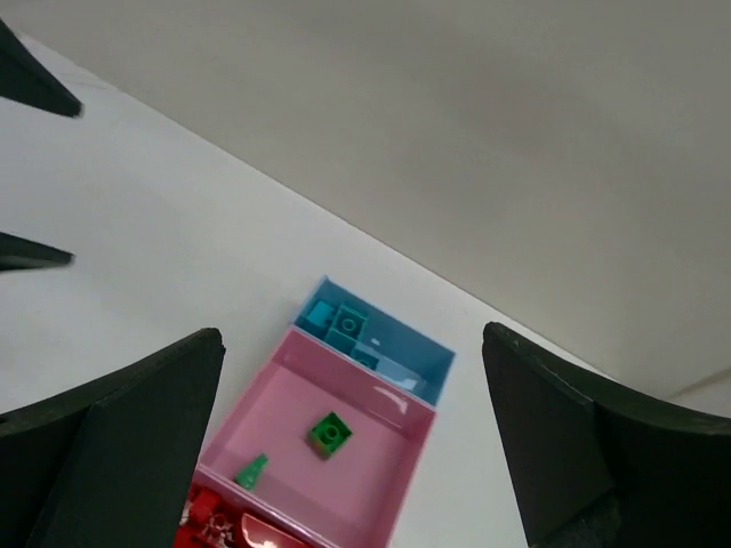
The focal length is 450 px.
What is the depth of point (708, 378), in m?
0.563
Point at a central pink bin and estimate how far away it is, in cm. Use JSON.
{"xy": [344, 499], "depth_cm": 42.9}
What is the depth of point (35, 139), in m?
0.569
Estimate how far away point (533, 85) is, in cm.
42.2
